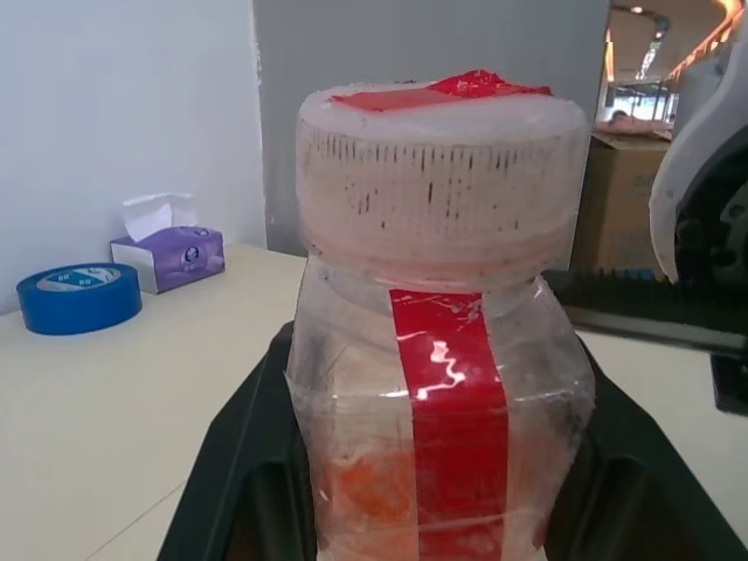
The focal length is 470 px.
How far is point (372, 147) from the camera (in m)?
0.055
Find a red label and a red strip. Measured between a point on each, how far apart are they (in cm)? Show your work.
Red label: at (476, 84), depth: about 6.6 cm
Red strip: at (456, 388), depth: about 5.5 cm
Offset in the image plane: about 4.1 cm
Depth offset = 6.6 - 5.5 = 1.1 cm
Total distance = sqrt(offset in the image plane^2 + depth offset^2) = sqrt(4.1^2 + 1.1^2) = 4.2 cm
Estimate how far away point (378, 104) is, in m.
0.058
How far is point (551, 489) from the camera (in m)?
0.063
